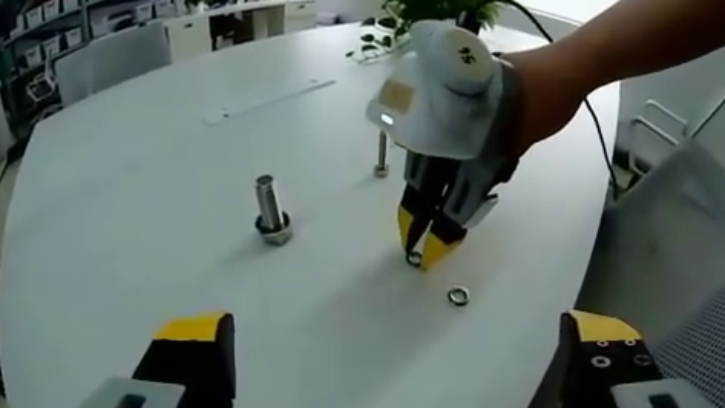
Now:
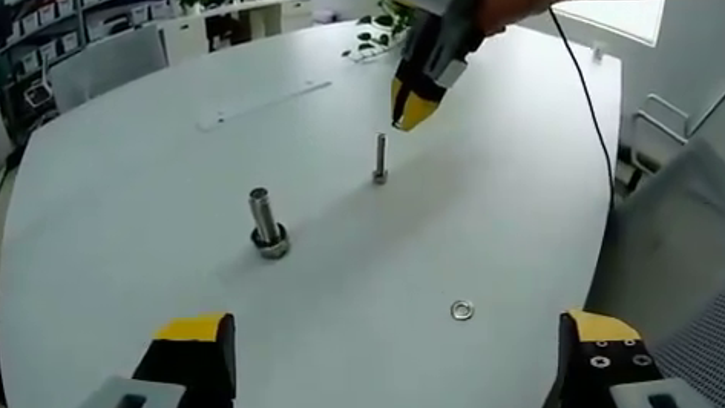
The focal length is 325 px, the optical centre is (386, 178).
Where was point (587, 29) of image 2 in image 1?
hidden
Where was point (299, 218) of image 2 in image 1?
[302, 207]
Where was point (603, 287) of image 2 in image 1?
[596, 284]
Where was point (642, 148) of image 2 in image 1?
[640, 153]
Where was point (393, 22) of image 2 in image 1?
[396, 24]
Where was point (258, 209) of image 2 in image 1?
[263, 195]
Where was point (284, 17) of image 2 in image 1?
[287, 18]
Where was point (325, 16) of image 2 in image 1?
[329, 17]
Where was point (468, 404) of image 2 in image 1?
[463, 385]
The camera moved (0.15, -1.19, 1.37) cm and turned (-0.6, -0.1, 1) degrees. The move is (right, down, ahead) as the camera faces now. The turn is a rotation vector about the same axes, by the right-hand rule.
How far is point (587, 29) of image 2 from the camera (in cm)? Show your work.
In image 1: hidden, so can't triangulate
Estimated depth ≈ 188.4 cm
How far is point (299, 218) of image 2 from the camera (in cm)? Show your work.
In image 1: (302, 207)
Lens distortion: small
Corrected for the turn = (302, 207) rotated by (0.6, 0.1, -1) degrees = (303, 205)
Shift in y = 205 - 218 = -13 px
Pixels from centre = 205 - 178 = 27 px
Depth = (focal length · move down - pixels from centre · move ahead) / shift = (325 · (-1.19) - 27 · 1.37) / (-13) = (-386.75 - 36.99) / (-13) = -423.74 / (-13) = 32.6 cm
